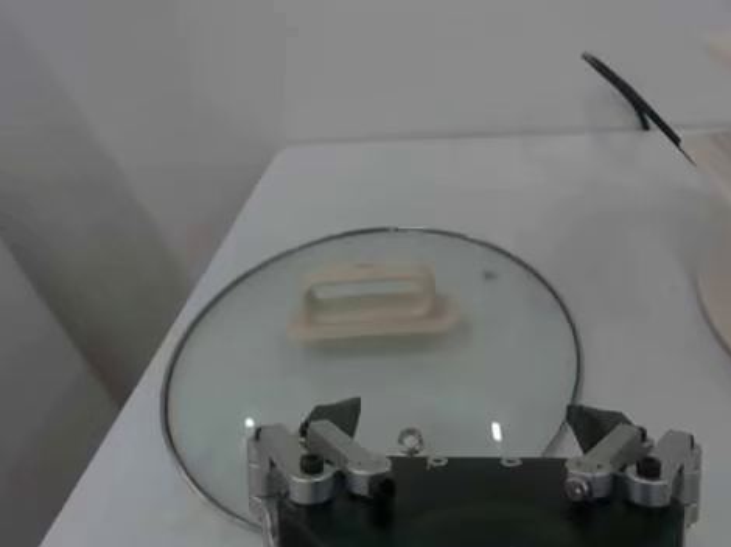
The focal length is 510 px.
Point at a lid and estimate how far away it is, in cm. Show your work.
Pixel: (406, 319)
Edge pixels: (163, 409), (568, 314)
Size in the image = sqrt((568 - 163)^2 + (409 - 314)^2) = 416 px
Real size ≈ 28.4 cm
Depth = focal length * real size / size in the image = 510 * 28.4 / 416 = 34.8 cm
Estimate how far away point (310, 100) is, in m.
0.59
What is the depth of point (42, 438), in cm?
60.2
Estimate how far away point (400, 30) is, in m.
0.55
